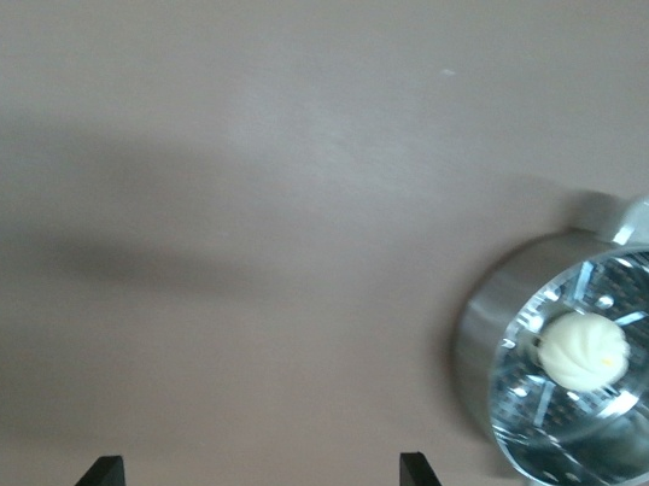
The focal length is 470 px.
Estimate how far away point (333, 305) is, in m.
0.44
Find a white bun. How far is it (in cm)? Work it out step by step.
Location: (586, 349)
Edge pixels: (545, 373), (621, 329)
Size in the image = √((621 − 545)² + (373 − 329)²) = 88 px
Actual size ≈ 8.1 cm
Depth = focal length × actual size / size in the image = 470 × 8.1 / 88 = 43.3 cm
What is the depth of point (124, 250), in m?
0.41
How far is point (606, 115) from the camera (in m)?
0.42
